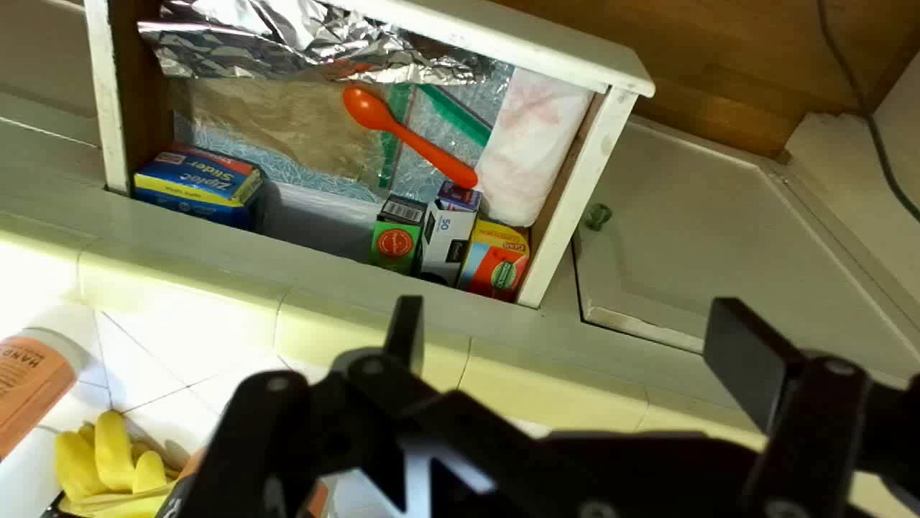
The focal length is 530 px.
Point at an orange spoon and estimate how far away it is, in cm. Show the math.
Pixel: (424, 147)
Edges: (344, 90), (472, 189)
Apparent span = √((472 − 344)² + (189 − 90)²) = 162 px
Physical span ≈ 15.7 cm
Depth = focal length × physical span / apparent span = 530 × 15.7 / 162 = 51.4 cm
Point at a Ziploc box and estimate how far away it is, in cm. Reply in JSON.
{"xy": [198, 183], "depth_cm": 51.6}
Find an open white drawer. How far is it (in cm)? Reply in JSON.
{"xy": [496, 29], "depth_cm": 38.5}
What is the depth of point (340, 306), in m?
0.43
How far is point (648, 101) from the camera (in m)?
1.14
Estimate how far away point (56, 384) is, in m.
0.46
